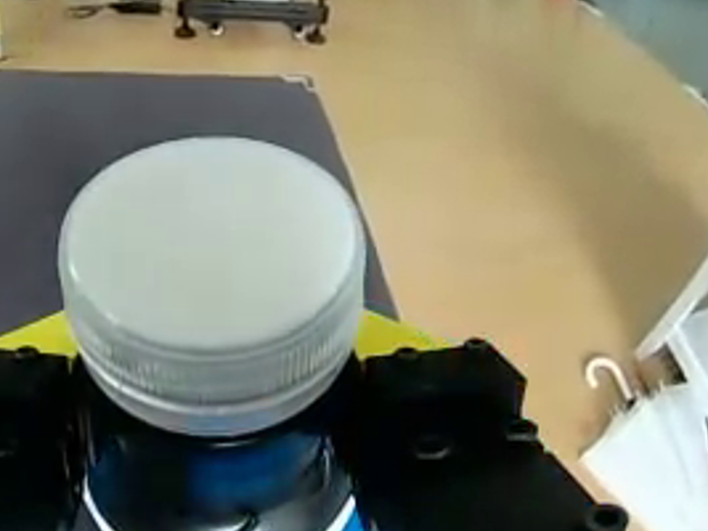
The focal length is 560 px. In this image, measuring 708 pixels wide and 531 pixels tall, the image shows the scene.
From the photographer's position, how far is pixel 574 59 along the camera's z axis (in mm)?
2775

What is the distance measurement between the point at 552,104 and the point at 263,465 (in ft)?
8.379

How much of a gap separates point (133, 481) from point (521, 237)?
1746 millimetres

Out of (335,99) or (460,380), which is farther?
(335,99)

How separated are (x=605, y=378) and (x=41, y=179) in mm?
1413

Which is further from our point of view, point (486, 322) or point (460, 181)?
point (460, 181)

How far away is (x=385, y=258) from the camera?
1.586 m

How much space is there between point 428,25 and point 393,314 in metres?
2.613

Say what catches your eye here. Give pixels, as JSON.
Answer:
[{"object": "cap", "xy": [216, 274]}]

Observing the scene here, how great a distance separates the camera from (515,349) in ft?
4.742

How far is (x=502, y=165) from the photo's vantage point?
6.511 feet

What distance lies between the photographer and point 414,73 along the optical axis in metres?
2.330

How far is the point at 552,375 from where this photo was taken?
139.4cm

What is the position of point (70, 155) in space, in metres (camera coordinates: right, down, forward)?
(-0.270, -0.097, 0.481)

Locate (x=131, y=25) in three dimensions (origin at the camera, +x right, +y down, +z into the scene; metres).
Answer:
(-0.985, -1.049, 2.185)

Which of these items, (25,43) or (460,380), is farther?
(25,43)

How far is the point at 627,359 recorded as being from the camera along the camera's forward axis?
1450mm

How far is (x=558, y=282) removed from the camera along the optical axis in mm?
1632
